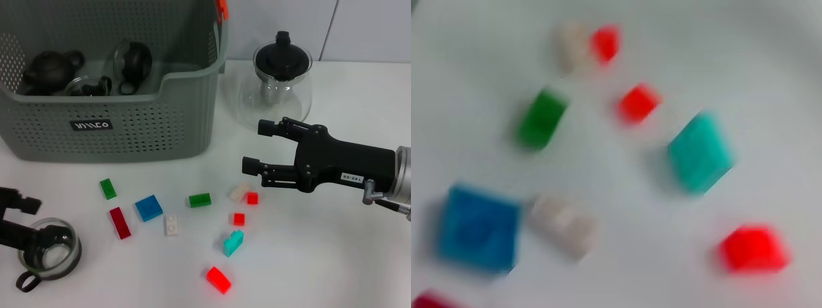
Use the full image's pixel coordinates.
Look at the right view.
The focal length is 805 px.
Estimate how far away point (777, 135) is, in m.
0.480
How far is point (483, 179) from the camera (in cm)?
36.9
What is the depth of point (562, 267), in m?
0.354
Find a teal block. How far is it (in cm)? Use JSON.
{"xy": [699, 152], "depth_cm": 41.0}
